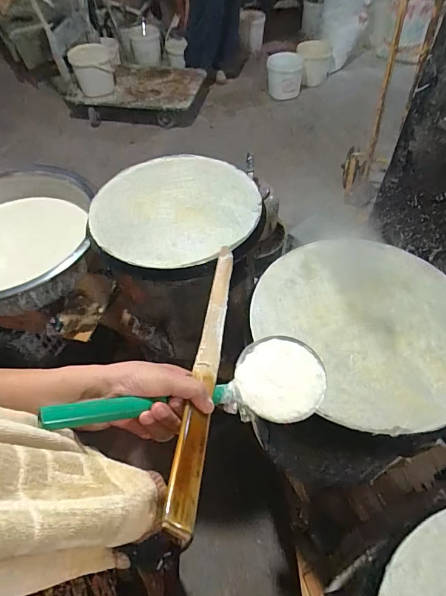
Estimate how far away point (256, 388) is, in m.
0.367
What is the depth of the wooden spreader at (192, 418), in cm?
43.4
